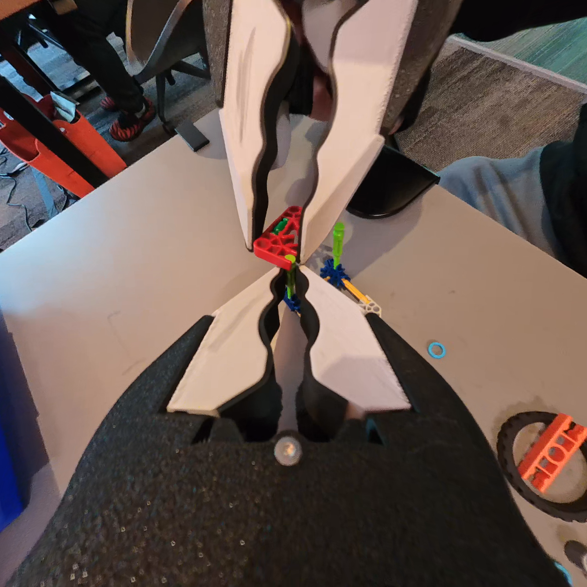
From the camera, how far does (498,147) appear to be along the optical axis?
1.06 m

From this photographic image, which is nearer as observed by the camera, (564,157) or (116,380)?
(116,380)

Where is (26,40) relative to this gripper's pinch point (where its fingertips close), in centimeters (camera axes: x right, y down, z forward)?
(-198.7, -186.7, 168.1)

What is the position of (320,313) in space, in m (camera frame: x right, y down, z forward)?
(0.010, 0.008, 0.095)

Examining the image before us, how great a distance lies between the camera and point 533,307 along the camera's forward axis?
15.1cm

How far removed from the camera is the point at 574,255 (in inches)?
10.81

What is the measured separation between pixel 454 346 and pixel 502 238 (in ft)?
0.28

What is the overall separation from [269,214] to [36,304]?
0.21m

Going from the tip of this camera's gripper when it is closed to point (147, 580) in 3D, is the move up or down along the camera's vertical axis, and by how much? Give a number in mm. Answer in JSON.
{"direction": "down", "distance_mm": 58}

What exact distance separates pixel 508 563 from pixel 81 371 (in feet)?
0.78

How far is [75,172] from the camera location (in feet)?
3.83

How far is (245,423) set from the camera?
2.83 inches

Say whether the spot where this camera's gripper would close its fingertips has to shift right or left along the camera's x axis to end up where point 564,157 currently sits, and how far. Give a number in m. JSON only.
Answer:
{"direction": "right", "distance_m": 0.345}

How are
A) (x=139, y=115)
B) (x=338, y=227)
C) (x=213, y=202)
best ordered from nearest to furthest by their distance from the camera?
(x=338, y=227), (x=213, y=202), (x=139, y=115)

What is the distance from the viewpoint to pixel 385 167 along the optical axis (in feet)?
0.65

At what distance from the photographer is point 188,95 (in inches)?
58.64

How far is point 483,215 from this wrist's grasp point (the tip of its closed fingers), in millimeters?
145

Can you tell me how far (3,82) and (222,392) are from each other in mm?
1385

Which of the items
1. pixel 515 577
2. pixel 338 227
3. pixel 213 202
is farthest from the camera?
pixel 213 202

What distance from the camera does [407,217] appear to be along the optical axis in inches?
7.33

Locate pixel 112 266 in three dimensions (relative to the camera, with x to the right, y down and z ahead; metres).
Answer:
(-0.154, -0.023, 0.210)

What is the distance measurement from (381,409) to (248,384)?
3.6cm

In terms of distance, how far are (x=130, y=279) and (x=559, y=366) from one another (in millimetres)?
296

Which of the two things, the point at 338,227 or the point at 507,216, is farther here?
the point at 507,216

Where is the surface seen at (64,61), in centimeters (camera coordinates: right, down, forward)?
(-173.4, -175.7, 186.8)

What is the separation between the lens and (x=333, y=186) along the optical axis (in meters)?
0.11

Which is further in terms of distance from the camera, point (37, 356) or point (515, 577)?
point (37, 356)
